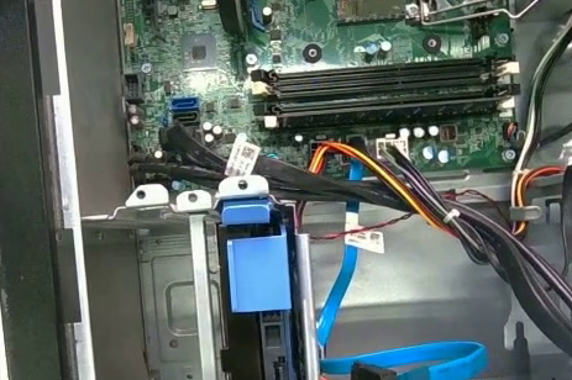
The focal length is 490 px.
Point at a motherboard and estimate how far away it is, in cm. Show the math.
Pixel: (288, 51)
Endpoints: (124, 62), (512, 62)
Size in the image = 512 − 124 = 388 px
Actual size ≈ 23.8 cm
Distance = focal length × actual size ÷ size in the image = 490 × 23.8 ÷ 388 = 30.1 cm
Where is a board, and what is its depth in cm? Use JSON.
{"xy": [161, 40], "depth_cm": 30.5}
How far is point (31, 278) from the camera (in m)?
0.16
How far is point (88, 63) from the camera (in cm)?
23.5
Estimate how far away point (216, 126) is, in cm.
30.1
